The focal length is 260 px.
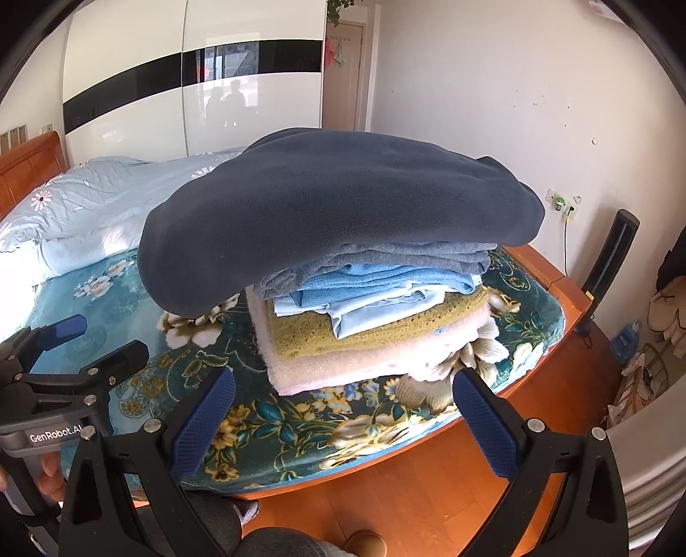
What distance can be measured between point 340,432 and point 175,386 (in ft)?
0.797

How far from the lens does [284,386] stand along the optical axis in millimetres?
263

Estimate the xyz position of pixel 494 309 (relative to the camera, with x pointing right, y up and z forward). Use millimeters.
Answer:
(297, -28, 454)

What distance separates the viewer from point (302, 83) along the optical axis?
148.2cm

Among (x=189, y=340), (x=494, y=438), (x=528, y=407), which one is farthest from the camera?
(x=528, y=407)

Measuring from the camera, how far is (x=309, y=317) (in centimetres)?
23.6

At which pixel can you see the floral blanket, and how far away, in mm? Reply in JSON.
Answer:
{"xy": [300, 429], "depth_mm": 292}

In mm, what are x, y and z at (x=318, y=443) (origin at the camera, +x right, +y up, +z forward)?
(-29, -178, 282)

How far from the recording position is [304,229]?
15.1 cm

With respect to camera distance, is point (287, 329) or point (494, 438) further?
point (287, 329)

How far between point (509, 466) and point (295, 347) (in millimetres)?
194

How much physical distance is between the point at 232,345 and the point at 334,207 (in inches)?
11.91

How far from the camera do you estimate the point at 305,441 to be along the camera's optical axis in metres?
0.281

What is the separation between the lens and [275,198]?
149 millimetres

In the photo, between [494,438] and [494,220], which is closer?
[494,438]

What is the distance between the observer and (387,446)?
1.045 ft

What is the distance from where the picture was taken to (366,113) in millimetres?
2994

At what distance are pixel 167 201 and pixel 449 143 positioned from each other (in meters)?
2.465
